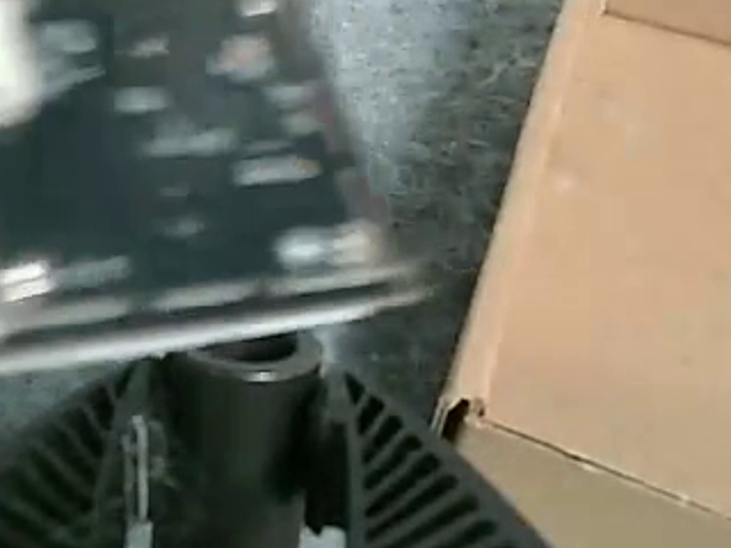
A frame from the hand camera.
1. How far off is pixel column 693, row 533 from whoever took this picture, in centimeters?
16.4 cm
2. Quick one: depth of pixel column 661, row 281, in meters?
0.227 m
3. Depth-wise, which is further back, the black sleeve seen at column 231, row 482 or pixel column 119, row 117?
The black sleeve seen at column 231, row 482
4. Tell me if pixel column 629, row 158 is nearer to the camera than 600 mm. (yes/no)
Yes
